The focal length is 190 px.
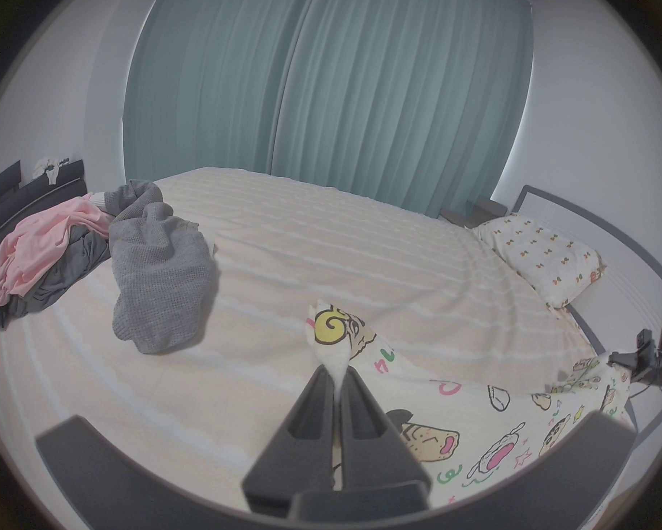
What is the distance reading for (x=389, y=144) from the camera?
1.055 metres

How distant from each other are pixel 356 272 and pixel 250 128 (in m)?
1.305

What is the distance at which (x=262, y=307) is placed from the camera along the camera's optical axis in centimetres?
22.6

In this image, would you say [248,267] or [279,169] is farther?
[279,169]

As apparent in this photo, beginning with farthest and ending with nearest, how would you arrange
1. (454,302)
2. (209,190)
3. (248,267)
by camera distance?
1. (209,190)
2. (454,302)
3. (248,267)

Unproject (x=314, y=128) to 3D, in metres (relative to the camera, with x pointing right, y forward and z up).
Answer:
(-0.108, 1.042, 0.879)

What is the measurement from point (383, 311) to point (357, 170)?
1153mm

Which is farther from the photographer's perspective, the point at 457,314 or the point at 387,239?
the point at 387,239

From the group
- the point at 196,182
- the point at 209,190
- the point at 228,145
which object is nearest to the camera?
the point at 209,190

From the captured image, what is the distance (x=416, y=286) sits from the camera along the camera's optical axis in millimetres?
340

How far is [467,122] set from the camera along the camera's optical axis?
91.7 centimetres

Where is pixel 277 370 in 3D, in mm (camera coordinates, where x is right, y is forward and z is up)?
(-52, 163, -103)

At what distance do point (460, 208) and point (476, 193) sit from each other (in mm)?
188

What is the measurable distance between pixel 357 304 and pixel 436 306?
0.150m

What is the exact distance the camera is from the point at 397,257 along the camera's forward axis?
0.435 meters

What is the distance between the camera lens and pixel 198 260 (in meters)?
0.213

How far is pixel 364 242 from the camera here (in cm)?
46.1

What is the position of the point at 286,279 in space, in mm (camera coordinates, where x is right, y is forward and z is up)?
(-67, 282, -22)

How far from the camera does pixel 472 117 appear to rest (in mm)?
889

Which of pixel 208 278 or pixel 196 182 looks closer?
pixel 208 278

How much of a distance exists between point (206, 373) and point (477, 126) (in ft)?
5.794

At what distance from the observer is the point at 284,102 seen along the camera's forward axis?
94.5cm

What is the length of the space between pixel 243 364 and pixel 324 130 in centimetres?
130.7
